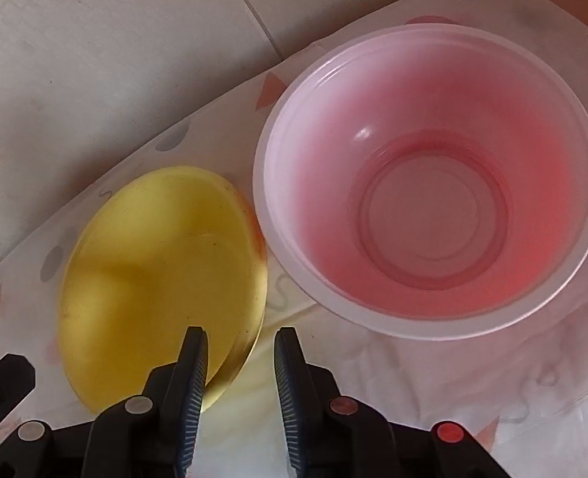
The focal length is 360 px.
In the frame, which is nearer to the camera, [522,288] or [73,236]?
[522,288]

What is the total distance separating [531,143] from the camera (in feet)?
0.353

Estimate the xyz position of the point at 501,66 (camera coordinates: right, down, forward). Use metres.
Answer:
(0.079, -0.062, 0.103)

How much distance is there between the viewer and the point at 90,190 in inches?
9.86

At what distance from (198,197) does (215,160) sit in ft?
0.187

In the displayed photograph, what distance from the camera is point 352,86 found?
129mm

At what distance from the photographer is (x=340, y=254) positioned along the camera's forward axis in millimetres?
141

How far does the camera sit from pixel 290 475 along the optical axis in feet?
0.397

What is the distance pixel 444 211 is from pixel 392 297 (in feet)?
0.139

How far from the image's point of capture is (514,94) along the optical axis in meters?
0.104

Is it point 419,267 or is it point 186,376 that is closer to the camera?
point 186,376

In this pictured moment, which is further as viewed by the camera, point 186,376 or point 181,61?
point 181,61

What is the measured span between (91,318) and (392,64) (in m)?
0.179

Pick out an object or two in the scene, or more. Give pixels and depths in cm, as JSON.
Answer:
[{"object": "yellow plate", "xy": [155, 267], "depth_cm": 16.8}, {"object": "red bowl", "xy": [427, 192], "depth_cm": 14.6}]

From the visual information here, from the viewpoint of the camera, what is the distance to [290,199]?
118 millimetres

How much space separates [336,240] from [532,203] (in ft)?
0.275

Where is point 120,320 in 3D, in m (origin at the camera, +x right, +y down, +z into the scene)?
(-0.085, 0.041, 0.159)

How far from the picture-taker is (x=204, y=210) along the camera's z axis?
0.509ft
